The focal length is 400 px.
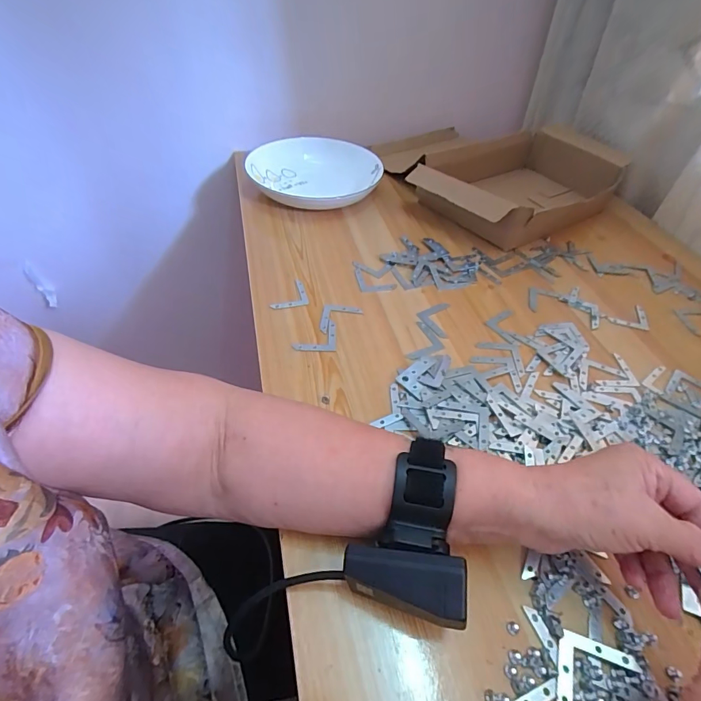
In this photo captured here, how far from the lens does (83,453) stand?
0.205 meters

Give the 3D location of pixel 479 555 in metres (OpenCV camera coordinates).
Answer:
(0.087, 0.138, 0.271)

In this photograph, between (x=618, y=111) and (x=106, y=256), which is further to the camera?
(x=106, y=256)

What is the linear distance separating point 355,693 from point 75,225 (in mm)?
1275

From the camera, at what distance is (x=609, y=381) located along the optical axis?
39.0cm

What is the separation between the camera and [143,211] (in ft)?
3.575

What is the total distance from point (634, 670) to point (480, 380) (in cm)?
21.8

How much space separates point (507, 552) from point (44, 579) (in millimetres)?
263

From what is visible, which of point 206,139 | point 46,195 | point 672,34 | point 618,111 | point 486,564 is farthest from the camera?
point 46,195

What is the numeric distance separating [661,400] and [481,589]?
0.262 metres

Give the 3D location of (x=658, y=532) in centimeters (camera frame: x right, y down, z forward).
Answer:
(15.9, 9.4, 20.7)

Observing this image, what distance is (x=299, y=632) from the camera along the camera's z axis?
0.239 meters

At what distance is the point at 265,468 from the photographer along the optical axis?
0.250m

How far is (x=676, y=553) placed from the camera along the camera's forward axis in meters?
0.211

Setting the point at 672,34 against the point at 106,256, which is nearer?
the point at 672,34

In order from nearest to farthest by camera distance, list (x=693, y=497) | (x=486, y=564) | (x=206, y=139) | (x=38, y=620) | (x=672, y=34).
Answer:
(x=38, y=620) < (x=693, y=497) < (x=486, y=564) < (x=672, y=34) < (x=206, y=139)

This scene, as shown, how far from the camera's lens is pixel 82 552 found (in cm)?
18.8

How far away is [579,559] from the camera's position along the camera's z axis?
0.272 m

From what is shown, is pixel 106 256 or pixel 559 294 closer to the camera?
pixel 559 294

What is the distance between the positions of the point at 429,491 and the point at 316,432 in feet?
0.254

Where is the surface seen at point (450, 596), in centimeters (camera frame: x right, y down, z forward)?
(5.3, 13.0, 21.2)

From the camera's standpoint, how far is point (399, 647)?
0.236m
